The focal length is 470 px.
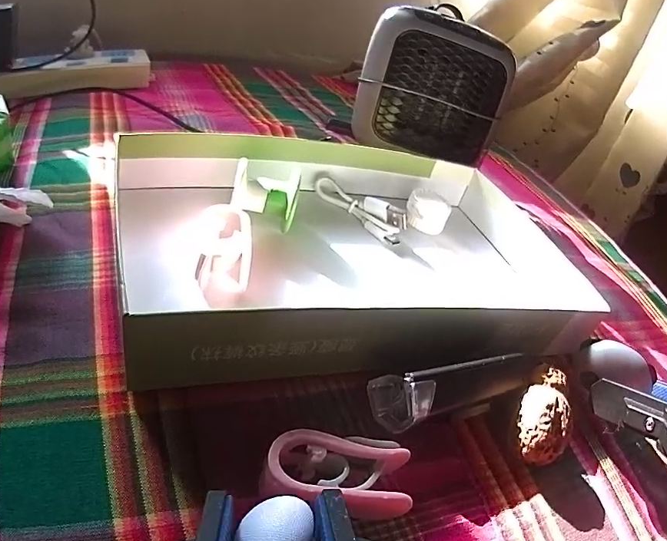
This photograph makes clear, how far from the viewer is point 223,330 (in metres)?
0.144

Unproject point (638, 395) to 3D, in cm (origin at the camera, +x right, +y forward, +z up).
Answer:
(14.0, 17.7, -4.6)

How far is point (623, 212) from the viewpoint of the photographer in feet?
2.894

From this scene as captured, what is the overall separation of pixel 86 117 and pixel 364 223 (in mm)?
234

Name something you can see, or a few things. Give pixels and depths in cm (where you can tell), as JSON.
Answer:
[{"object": "power strip", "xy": [72, 74], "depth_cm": 36.6}, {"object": "dark clear-capped tube", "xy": [449, 384]}, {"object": "box", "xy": [350, 342], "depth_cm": 16.9}, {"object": "pink clip", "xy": [226, 252], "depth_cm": 19.9}]

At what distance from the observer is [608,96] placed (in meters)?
0.715

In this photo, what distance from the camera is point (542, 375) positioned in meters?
0.189

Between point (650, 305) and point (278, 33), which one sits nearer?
point (650, 305)

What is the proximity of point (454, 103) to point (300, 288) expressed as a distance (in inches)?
9.17

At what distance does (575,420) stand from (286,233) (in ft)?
0.584

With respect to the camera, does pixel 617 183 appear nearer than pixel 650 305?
No

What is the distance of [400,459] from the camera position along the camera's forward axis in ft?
0.475

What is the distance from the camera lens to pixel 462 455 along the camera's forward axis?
6.68 inches

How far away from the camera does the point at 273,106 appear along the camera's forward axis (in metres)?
0.440

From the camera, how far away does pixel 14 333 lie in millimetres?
153

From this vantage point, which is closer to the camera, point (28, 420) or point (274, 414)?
point (28, 420)

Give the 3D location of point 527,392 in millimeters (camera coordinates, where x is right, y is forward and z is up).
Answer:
(81, 178, -46)

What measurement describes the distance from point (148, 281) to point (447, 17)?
30.7cm
